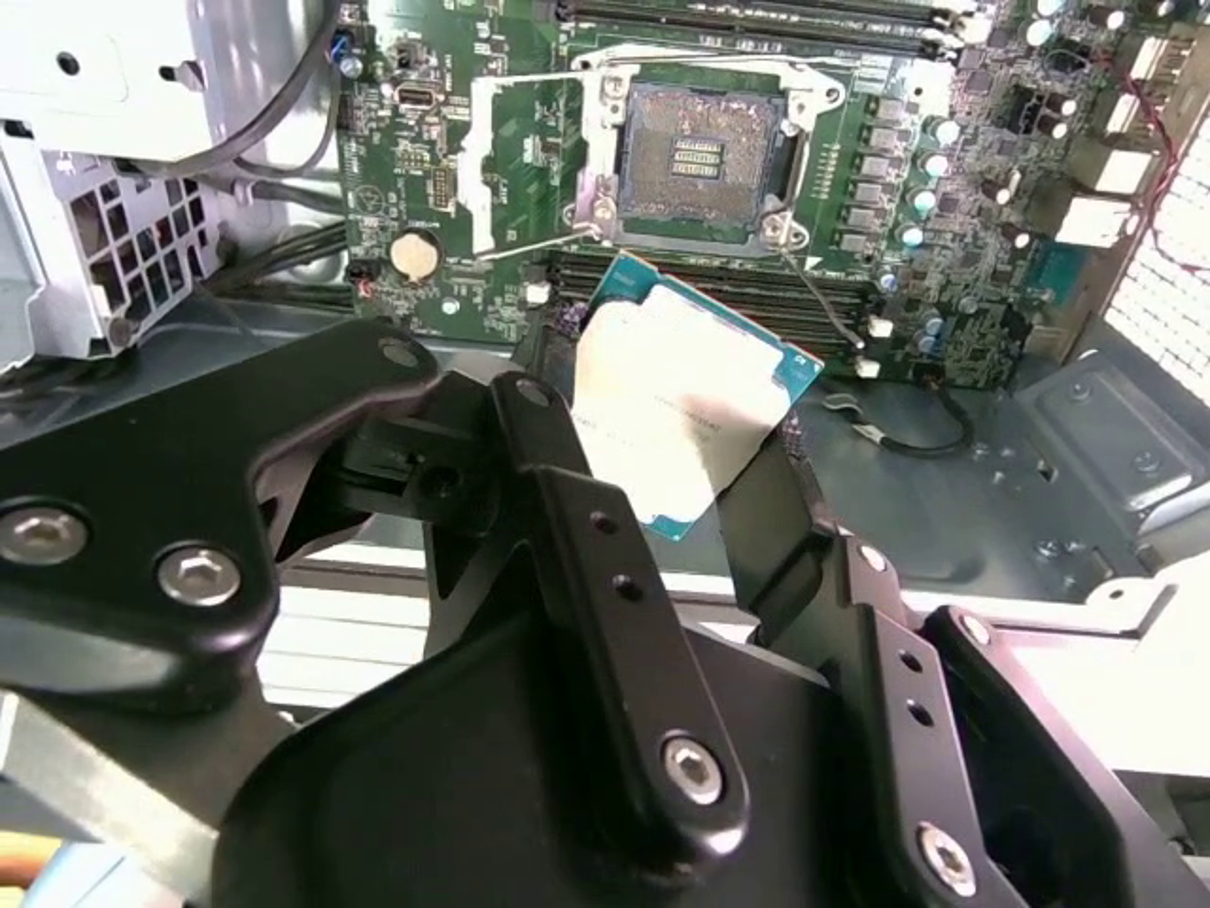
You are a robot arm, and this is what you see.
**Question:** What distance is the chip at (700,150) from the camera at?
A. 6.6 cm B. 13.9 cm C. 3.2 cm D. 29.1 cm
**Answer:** D.

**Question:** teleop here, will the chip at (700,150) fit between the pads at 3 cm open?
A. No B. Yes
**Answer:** A.

